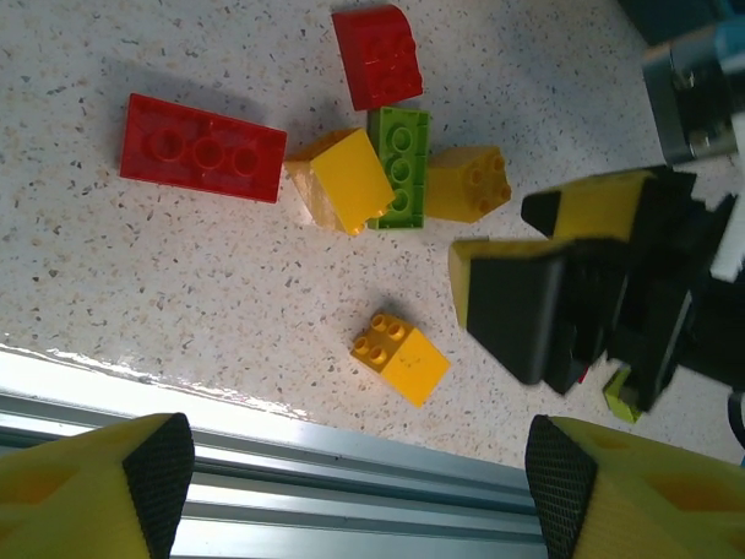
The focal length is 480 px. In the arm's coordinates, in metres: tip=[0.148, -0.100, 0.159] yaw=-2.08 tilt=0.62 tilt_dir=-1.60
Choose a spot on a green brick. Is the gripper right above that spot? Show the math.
Green brick: at (397, 130)
Spot straight below the gripper: (186, 283)
Offset right in the image ≈ 0.108 m
Offset up in the image ≈ 0.071 m
Image right, in the arm's axes = (cos(yaw), sin(yaw)) = (cos(-2.08), sin(-2.08)) = (-0.487, -0.873)
Image up, in the arm's axes = (-sin(yaw), cos(yaw)) = (0.873, -0.487)
Move = offset right × image right + offset up × image up = 0.108 × (-0.487, -0.873) + 0.071 × (0.873, -0.487) = (0.009, -0.129) m
Target = tip + move = (0.148, -0.100) + (0.009, -0.129) = (0.157, -0.229) m
Length of the move = √(0.009² + (-0.129)²) = 0.129 m
Lined up (within 0.02 m)? 0.129 ≥ 0.02, so no
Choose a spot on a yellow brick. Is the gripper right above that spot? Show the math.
Yellow brick: at (341, 179)
Spot straight below the gripper: (186, 283)
Offset right in the image ≈ 0.063 m
Offset up in the image ≈ 0.047 m
Image right, in the arm's axes = (cos(yaw), sin(yaw)) = (cos(-2.08), sin(-2.08)) = (-0.487, -0.873)
Image up, in the arm's axes = (-sin(yaw), cos(yaw)) = (0.873, -0.487)
Move = offset right × image right + offset up × image up = 0.063 × (-0.487, -0.873) + 0.047 × (0.873, -0.487) = (0.010, -0.078) m
Target = tip + move = (0.148, -0.100) + (0.010, -0.078) = (0.158, -0.178) m
Length of the move = √(0.010² + (-0.078)²) = 0.079 m
Lined up (within 0.02 m)? 0.079 ≥ 0.02, so no
